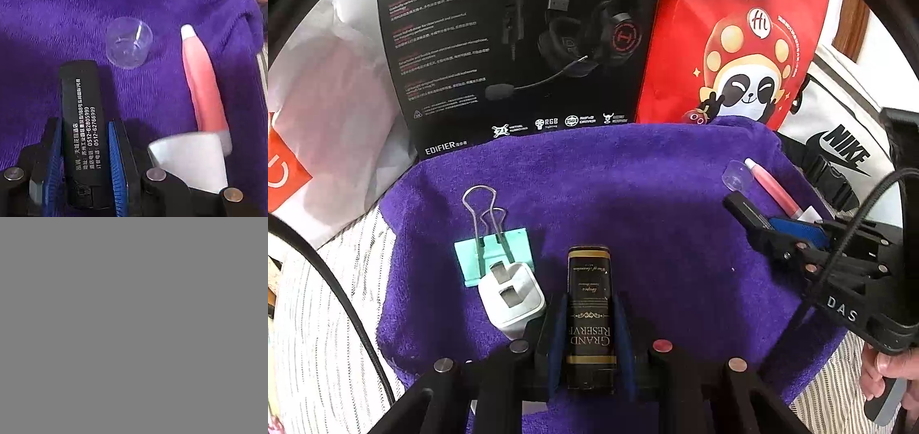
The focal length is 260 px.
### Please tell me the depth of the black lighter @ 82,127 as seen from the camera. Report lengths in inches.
5

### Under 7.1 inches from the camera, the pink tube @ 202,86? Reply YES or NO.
YES

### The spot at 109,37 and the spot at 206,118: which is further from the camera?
spot at 109,37

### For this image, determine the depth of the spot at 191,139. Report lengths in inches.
4

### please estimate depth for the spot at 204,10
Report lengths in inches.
6

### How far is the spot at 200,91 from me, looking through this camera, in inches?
6

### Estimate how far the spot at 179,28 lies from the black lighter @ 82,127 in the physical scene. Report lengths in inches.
4

